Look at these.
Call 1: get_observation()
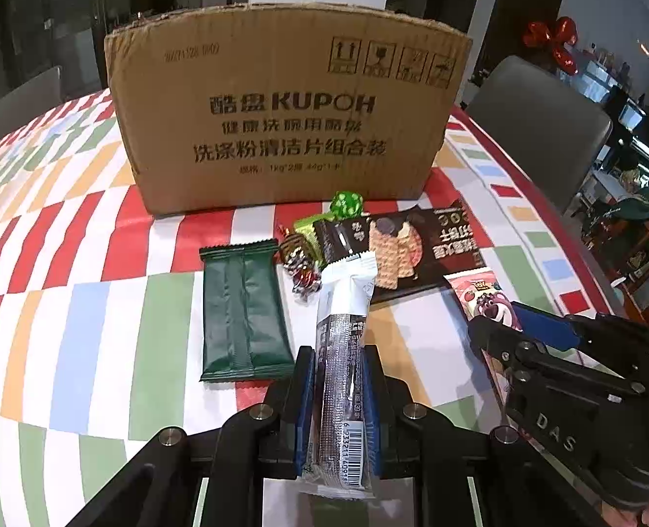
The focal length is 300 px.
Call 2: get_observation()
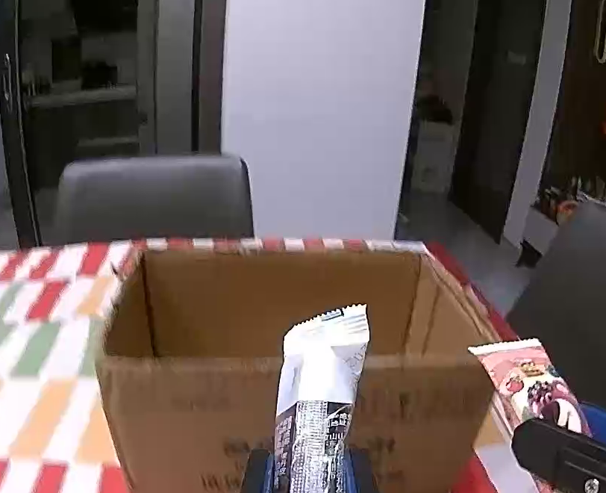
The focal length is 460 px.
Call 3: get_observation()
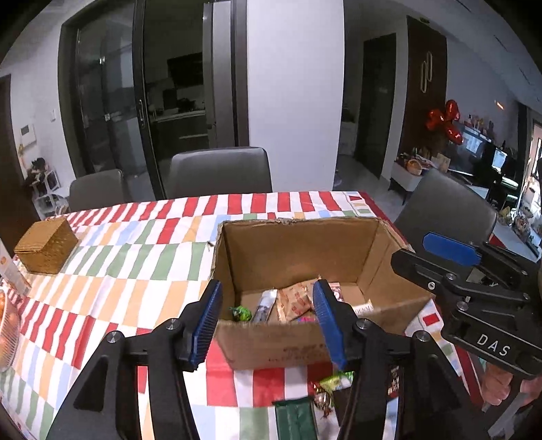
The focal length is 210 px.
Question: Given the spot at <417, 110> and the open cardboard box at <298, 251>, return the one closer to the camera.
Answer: the open cardboard box at <298, 251>

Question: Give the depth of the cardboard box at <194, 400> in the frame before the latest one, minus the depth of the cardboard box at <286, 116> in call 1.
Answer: 4.8 cm

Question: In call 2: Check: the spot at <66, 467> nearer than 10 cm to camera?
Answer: no

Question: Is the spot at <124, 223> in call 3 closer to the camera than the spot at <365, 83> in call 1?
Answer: no

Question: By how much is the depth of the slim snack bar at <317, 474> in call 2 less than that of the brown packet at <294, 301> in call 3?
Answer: 19.9 cm

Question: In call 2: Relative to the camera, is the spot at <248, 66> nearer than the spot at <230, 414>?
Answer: no

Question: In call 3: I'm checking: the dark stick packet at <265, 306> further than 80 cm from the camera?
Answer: no

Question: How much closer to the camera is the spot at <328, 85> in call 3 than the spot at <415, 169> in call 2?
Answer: 256.5 cm

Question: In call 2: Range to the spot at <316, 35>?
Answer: around 131.6 cm

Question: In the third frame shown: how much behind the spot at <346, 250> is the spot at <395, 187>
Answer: around 201.5 cm

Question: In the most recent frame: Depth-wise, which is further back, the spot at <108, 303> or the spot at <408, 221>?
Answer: the spot at <408, 221>

